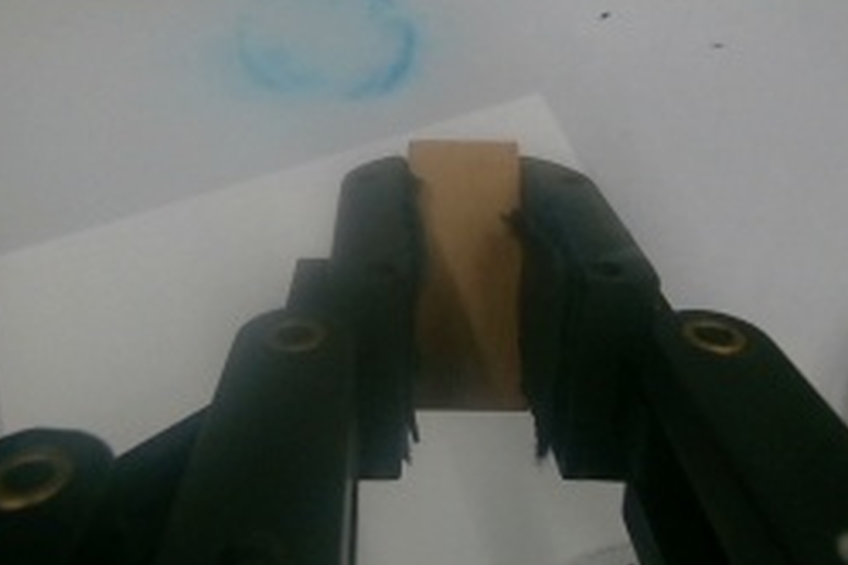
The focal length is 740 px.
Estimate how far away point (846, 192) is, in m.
0.196
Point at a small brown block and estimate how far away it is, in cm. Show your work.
Pixel: (468, 171)
Edge pixels: (464, 143), (468, 405)
Size in the image = √((468 - 464)² + (405 - 143)²) = 262 px
Actual size ≈ 3.5 cm
Distance = focal length · actual size / size in the image = 740 · 3.5 / 262 = 9.9 cm
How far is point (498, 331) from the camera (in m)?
0.096
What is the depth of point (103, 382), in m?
0.160
